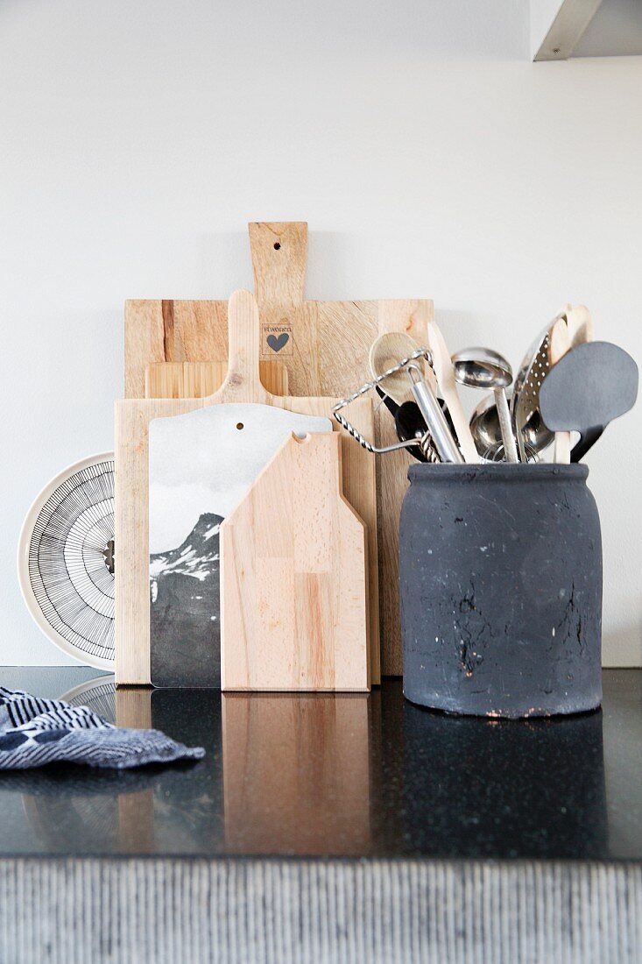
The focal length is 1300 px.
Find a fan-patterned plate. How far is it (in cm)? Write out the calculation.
Pixel: (74, 560)
Edges: (74, 465), (77, 658)
Size in the image = √((77 - 74)² + (658 - 465)²) = 193 px
Actual size ≈ 20.8 cm
Distance from the camera = focal length × actual size / size in the image = 1300 × 20.8 / 193 = 140.1 cm
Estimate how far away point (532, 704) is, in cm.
113.1
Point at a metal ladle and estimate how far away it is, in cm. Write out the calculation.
Pixel: (489, 378)
Edges: (471, 348), (518, 460)
Size in the image = √((518 - 471)² + (460 - 348)²) = 121 px
Actual size ≈ 11.1 cm
Distance from the camera = focal length × actual size / size in the image = 1300 × 11.1 / 121 = 119.3 cm
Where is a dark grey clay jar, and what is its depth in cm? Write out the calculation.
Pixel: (501, 590)
Edges: (490, 464), (513, 715)
Size in the image = √((513 - 490)² + (715 - 464)²) = 252 px
Actual size ≈ 22.0 cm
Distance from the camera = focal length × actual size / size in the image = 1300 × 22.0 / 252 = 113.5 cm
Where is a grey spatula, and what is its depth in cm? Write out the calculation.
Pixel: (588, 392)
Edges: (560, 431), (620, 348)
Size in the image = √((620 - 560)² + (431 - 348)²) = 102 px
Actual size ≈ 9.1 cm
Distance from the camera = focal length × actual size / size in the image = 1300 × 9.1 / 102 = 116.0 cm
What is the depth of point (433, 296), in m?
1.430
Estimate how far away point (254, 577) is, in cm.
126.0
